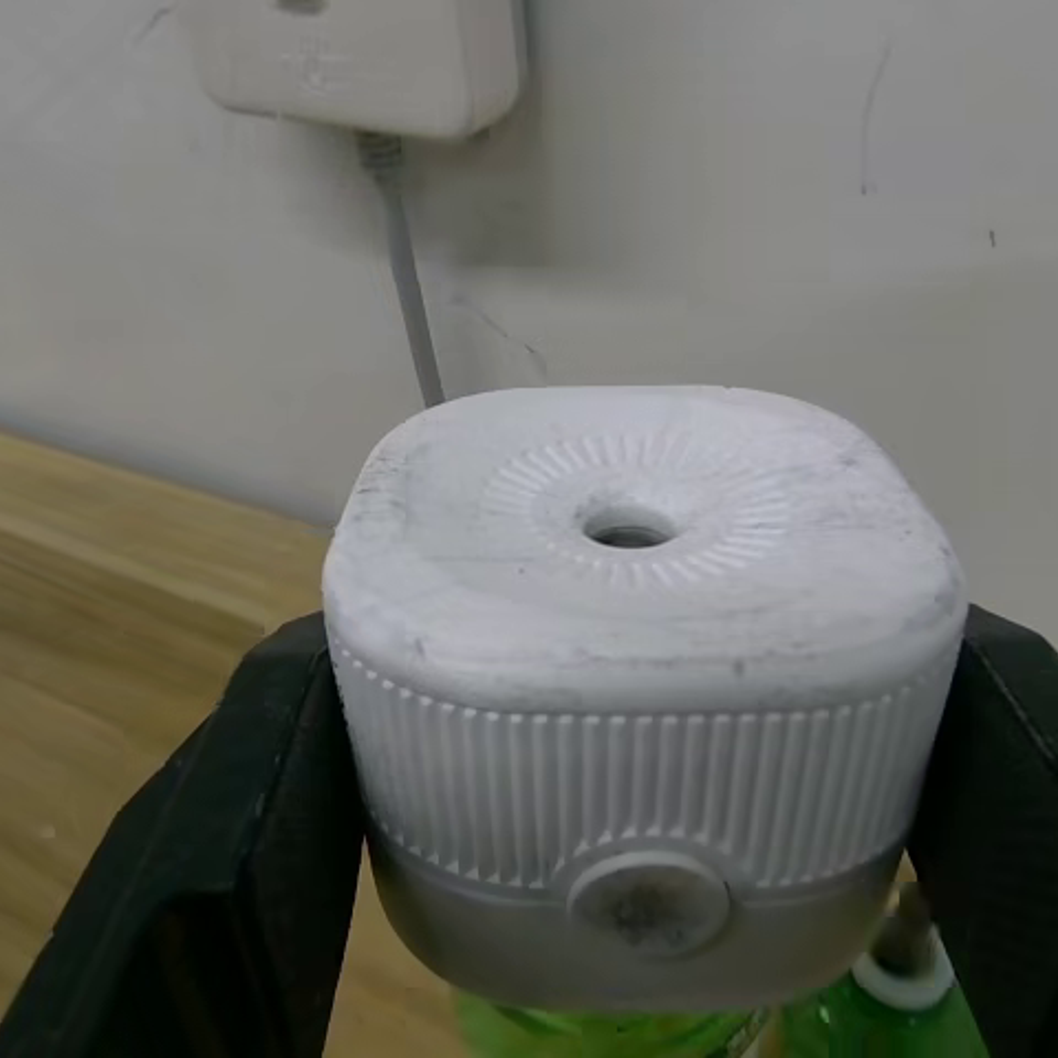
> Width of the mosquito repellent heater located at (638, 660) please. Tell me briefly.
The width of the mosquito repellent heater located at (638, 660) is 50 millimeters.
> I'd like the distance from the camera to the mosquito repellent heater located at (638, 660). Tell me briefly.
The z-distance from the camera to the mosquito repellent heater located at (638, 660) is 62 millimeters.
